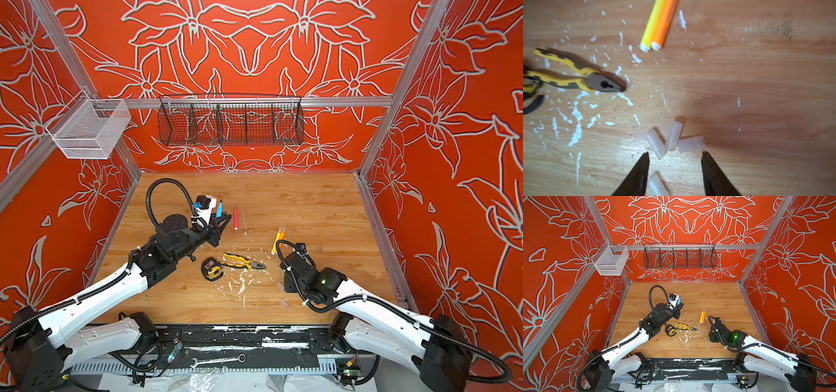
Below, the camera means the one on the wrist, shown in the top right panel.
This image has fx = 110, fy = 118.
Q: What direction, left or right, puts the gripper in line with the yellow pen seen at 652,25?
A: From what I can see, left.
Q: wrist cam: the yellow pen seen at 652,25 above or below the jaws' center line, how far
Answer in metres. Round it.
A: 0.10 metres up in the wrist view.
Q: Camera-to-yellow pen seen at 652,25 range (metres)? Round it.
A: Maybe 0.16 metres.
